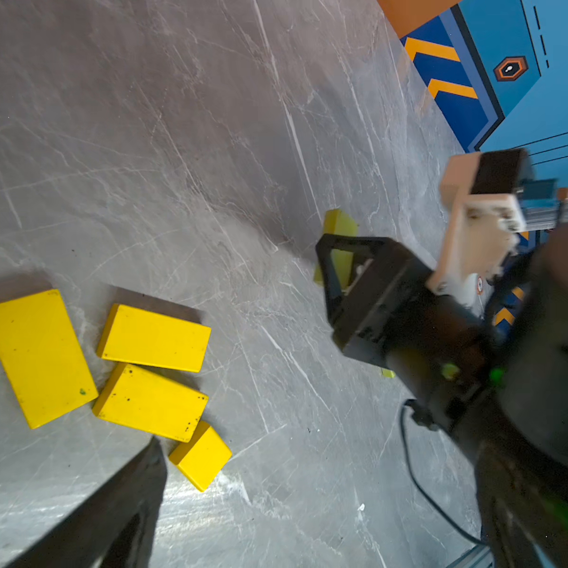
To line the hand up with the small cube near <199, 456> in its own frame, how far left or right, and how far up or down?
3.3 in to the left; 4.3 in down

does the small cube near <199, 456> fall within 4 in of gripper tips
no

